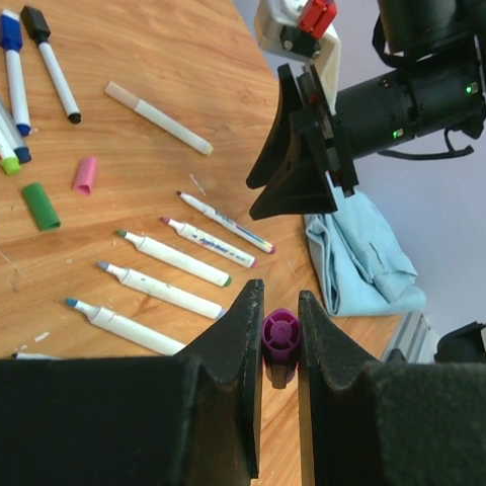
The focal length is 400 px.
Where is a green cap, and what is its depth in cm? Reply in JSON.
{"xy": [38, 203], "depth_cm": 25.2}
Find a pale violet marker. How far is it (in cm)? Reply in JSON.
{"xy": [184, 230], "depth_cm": 34.9}
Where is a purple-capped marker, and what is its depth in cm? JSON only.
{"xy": [281, 326], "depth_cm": 11.4}
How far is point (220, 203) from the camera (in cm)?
42.4
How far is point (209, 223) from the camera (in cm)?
39.2
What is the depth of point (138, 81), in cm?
40.7
